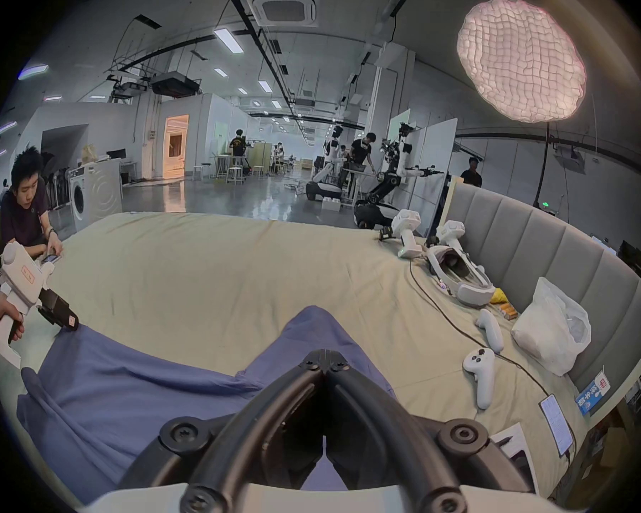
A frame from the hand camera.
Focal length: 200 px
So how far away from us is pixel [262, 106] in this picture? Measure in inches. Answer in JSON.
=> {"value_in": 226.1}
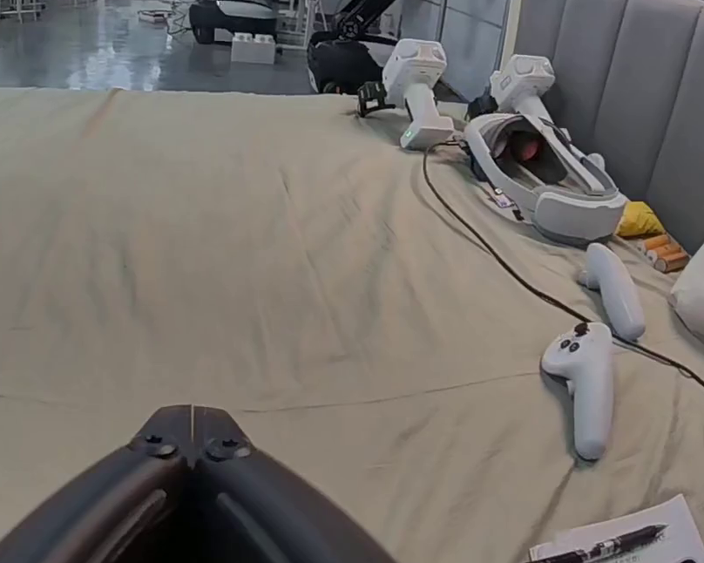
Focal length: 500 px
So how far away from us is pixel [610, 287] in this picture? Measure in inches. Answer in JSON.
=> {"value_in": 20.7}
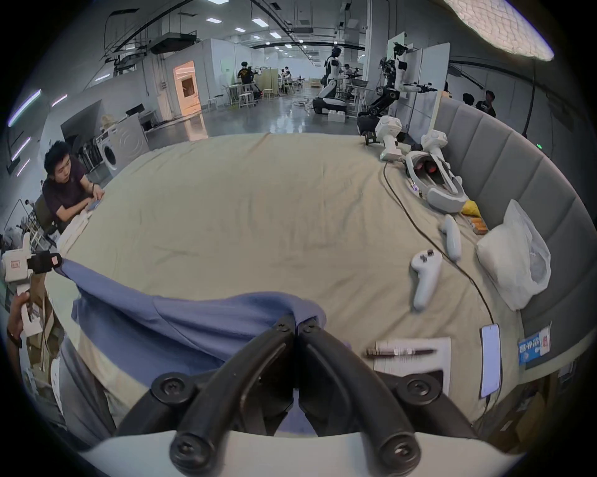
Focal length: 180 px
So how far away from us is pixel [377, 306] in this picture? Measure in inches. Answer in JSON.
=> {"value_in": 10.5}
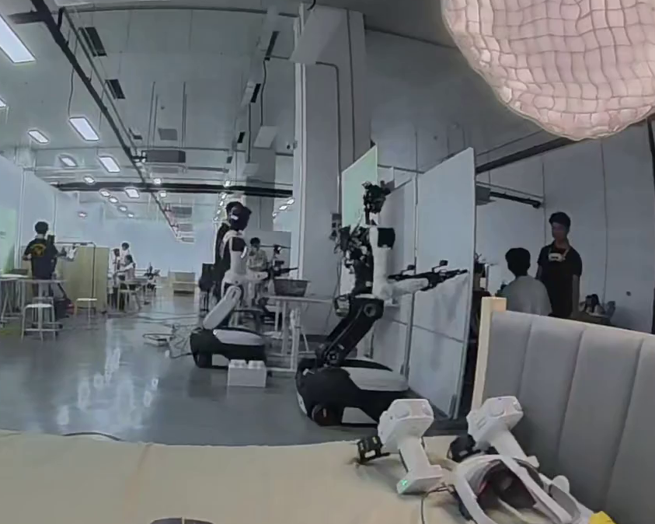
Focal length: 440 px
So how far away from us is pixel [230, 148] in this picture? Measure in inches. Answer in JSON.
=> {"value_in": 299.4}
